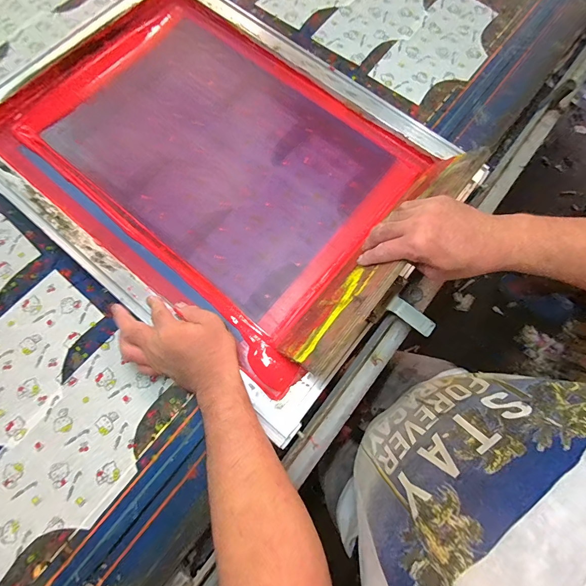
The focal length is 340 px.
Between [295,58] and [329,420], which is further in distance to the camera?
[295,58]

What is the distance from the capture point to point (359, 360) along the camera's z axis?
48.5cm

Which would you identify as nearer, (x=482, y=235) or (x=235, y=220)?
(x=482, y=235)

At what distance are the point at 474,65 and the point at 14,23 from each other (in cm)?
92.2

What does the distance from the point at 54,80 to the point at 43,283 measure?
15.17 inches

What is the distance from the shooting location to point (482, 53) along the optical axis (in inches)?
25.73

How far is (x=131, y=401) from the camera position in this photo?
468mm

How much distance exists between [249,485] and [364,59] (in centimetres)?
73.3

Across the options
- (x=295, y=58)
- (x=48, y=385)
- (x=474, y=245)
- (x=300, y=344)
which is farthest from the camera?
(x=295, y=58)

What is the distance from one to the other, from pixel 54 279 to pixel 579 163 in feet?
7.81

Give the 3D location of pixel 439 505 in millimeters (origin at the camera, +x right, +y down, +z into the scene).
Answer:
(115, 166, 283)

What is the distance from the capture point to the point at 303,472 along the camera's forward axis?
471mm

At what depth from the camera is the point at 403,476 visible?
1.110ft

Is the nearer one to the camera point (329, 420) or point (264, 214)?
point (329, 420)

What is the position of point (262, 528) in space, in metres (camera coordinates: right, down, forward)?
(-0.028, 0.208, 0.316)

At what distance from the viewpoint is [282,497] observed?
34.6 cm

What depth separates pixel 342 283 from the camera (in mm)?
463

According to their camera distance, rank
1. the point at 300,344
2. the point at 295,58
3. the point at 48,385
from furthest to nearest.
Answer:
the point at 295,58 > the point at 48,385 > the point at 300,344

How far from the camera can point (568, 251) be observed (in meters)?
0.34

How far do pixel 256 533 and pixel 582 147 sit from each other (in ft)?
8.02

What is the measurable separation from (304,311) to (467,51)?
2.051 feet

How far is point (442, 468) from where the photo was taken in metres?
0.31

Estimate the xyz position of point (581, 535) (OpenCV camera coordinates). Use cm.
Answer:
(16.4, 13.7, 20.8)
